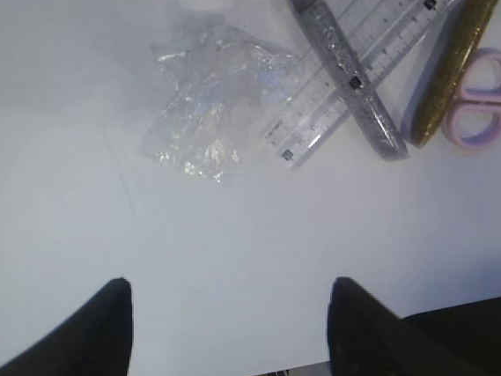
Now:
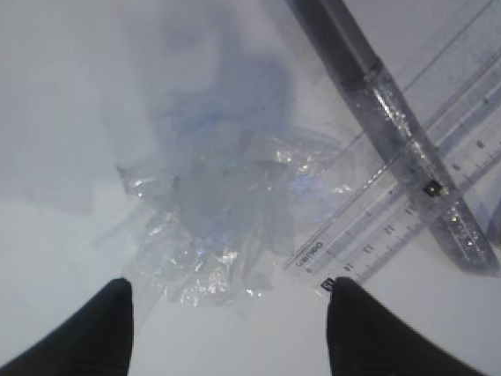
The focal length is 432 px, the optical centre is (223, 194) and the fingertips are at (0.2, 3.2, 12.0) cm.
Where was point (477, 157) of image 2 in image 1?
[383, 60]
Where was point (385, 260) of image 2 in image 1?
[325, 137]
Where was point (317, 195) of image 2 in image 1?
[279, 84]
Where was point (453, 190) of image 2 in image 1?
[368, 85]
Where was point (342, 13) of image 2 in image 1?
out of view
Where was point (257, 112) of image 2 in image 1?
[242, 27]
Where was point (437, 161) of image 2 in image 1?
[357, 63]
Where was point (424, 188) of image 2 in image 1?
[350, 82]
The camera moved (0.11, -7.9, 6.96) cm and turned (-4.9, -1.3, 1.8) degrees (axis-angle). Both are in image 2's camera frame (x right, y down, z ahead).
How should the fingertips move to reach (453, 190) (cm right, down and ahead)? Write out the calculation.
In image 1: (368, 85)
Lens distortion: small
Corrected for the turn = (368, 85) rotated by (4.9, 1.3, -1.8) degrees = (379, 39)
Parallax in y = 39 - 190 = -151 px
Pixels from centre = 39 - 194 = -155 px
Depth = (focal length · move down - pixels from centre · move ahead) / parallax = (432 · (-7.9) - (-155) · 6.96) / (-151) = (-3412.8 - (-1078.8)) / (-151) = -2334 / (-151) = 15.5 cm
Right of the camera = (x - centre x) · depth / focal length = (453 - 223) · 15.5 / 432 = 8.3 cm
Down from the camera = (y - centre y) · depth / focal length = (190 - 194) · 15.5 / 432 = -0.1 cm
Offset = (right, down, depth) - fingertips = (8.3, -0.1, 15.5) - (0.2, 3.2, 12.0) = (8.1, -3.3, 3.5) cm
If I closed now, would that point be between the fingertips? no
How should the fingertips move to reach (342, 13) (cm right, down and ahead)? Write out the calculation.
In image 1: out of view, so can't triangulate
Depth by eye ≈ 12.9 cm
Right of the camera = (x - centre x) · depth / focal length = (342 - 223) · 12.9 / 432 = 3.6 cm
Down from the camera = (y - centre y) · depth / focal length = (13 - 194) · 12.9 / 432 = -5.4 cm
Offset = (right, down, depth) - fingertips = (3.6, -5.4, 12.9) - (0.2, 3.2, 12.0) = (3.4, -8.6, 0.9) cm
If I closed now, would that point be between the fingertips? no
